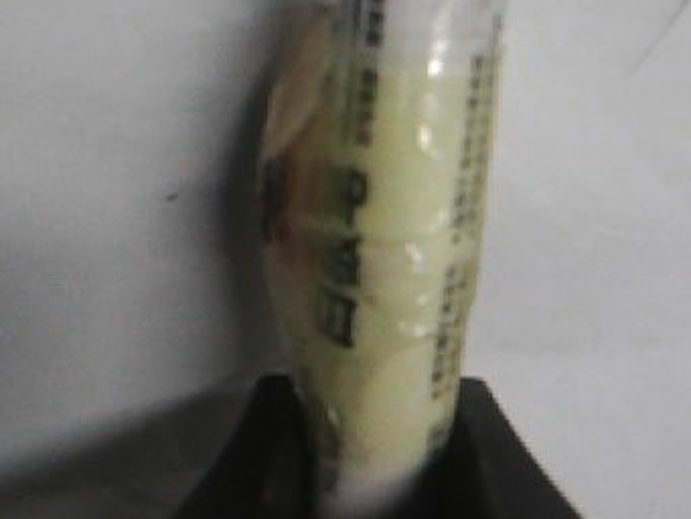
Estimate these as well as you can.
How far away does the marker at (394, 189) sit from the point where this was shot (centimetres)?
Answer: 9.1 cm
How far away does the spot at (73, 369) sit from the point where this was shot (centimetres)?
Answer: 12.7 cm
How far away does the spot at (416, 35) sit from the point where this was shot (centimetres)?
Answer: 8.6 cm
